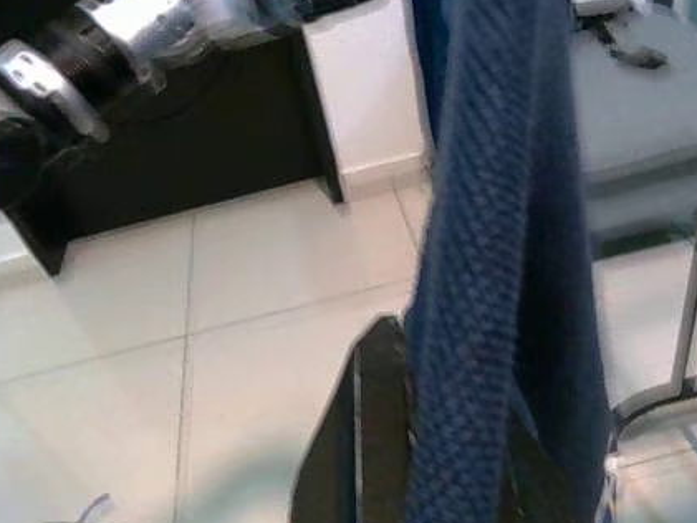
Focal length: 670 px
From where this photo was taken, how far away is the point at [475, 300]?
0.064 metres
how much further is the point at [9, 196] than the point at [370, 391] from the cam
0.291 metres
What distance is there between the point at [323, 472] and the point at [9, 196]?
0.355 metres
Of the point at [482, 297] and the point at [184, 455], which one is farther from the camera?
the point at [184, 455]
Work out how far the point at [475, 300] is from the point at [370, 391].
0.020 metres
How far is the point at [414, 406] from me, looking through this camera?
0.074 metres
